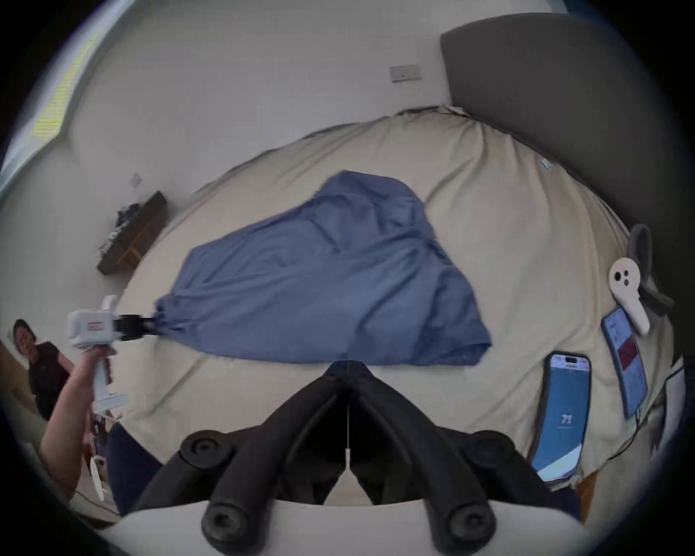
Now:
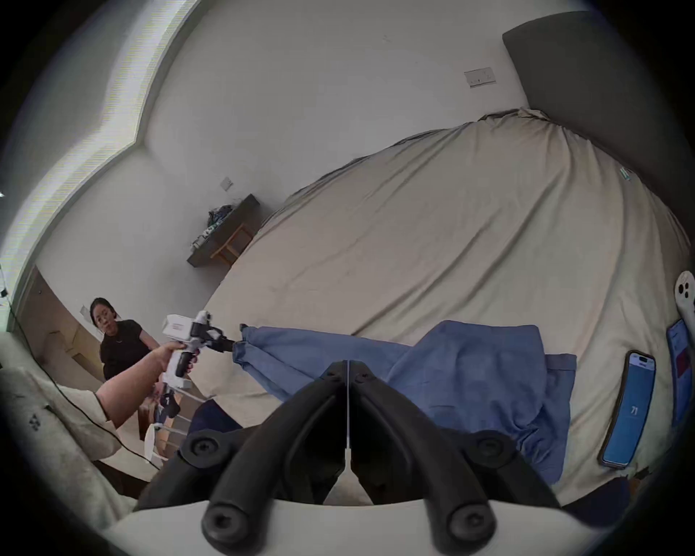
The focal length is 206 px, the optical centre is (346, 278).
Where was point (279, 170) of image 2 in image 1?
[187, 164]
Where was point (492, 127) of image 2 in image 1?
[406, 121]
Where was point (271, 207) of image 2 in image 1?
[178, 205]
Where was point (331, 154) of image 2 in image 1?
[239, 147]
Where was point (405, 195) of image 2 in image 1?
[297, 188]
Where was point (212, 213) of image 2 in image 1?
[120, 213]
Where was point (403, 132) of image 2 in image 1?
[314, 125]
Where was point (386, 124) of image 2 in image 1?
[297, 117]
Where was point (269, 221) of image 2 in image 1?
[173, 220]
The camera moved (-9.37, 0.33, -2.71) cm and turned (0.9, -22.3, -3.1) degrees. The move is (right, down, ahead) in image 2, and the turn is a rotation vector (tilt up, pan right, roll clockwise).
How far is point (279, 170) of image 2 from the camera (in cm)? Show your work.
In image 1: (187, 164)
Lens distortion: too large to triangulate
Depth by eye ~ 146.2 cm
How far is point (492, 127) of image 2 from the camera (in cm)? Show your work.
In image 1: (406, 121)
Lens distortion: too large to triangulate
Depth by eye ~ 64.4 cm
